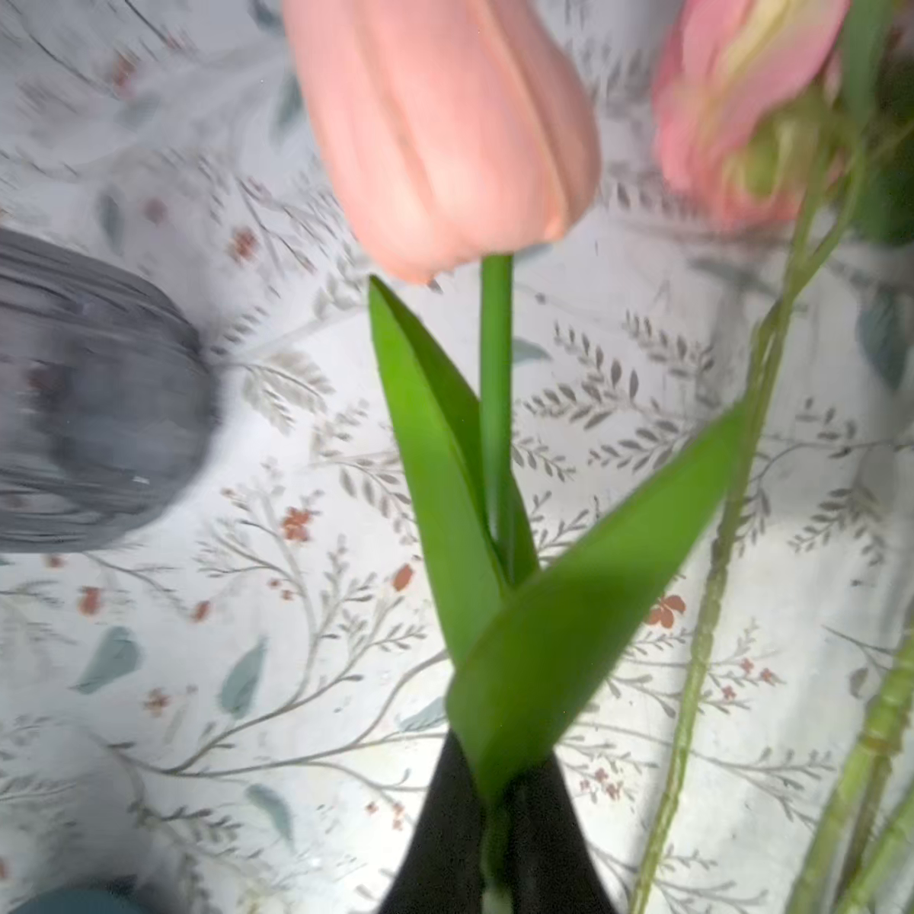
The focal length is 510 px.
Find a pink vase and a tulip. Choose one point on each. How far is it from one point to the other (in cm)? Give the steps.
Pink vase: pixel (6, 388), depth ≈ 13.6 cm
Tulip: pixel (748, 52), depth ≈ 14.0 cm
Gap in the image plane ≈ 21.7 cm
Depth gap = 14.0 − 13.6 = 0.4 cm
Total distance = √(gap in the image plane² + depth gap²) = √(21.7² + 0.4²) = 21.7 cm
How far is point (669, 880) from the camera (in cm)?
16.6
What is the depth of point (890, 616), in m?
0.163
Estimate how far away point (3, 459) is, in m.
0.141
